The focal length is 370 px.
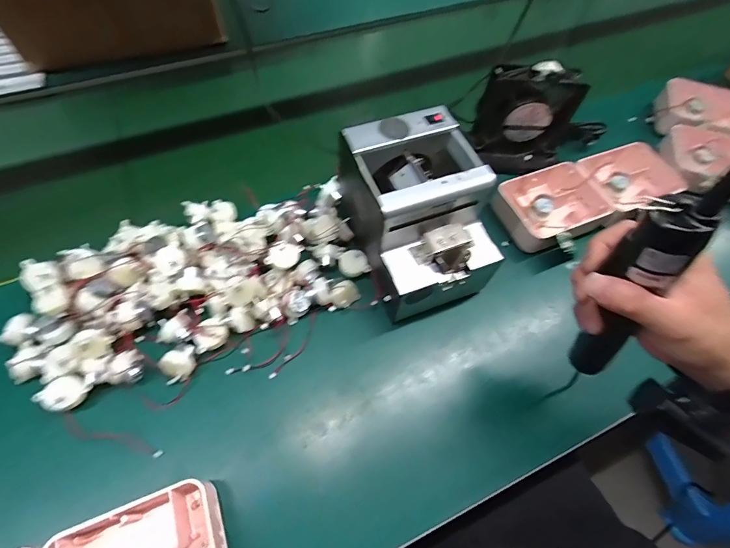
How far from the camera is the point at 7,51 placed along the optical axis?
0.68 metres

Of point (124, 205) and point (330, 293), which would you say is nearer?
point (330, 293)

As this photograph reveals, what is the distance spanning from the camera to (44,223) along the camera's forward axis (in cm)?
60.2

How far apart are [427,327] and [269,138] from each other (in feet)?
1.51

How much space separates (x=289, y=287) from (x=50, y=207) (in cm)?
46.9

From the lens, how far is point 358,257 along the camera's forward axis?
0.46m

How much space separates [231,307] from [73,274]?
17.8cm

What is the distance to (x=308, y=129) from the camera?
0.66 metres

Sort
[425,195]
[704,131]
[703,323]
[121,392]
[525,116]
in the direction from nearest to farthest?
[703,323], [425,195], [121,392], [525,116], [704,131]

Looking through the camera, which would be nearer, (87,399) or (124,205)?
(87,399)

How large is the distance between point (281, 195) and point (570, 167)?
0.49 meters

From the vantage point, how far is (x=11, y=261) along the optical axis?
22.51 inches

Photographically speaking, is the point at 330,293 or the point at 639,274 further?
the point at 330,293

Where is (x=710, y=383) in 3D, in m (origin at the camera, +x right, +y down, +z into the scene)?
(0.257, 0.082, 0.278)

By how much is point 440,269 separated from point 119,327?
34.9cm

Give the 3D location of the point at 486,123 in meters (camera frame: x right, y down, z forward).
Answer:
(0.175, -0.215, 0.535)

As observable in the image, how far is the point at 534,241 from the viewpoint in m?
0.48

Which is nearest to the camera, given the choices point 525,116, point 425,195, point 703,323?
point 703,323

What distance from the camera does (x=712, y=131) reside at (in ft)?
1.84

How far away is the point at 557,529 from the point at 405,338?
0.940 ft

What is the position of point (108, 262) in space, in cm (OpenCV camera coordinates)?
(-30.0, -1.3, 43.6)

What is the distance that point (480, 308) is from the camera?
1.490ft

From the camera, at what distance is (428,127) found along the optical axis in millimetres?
407
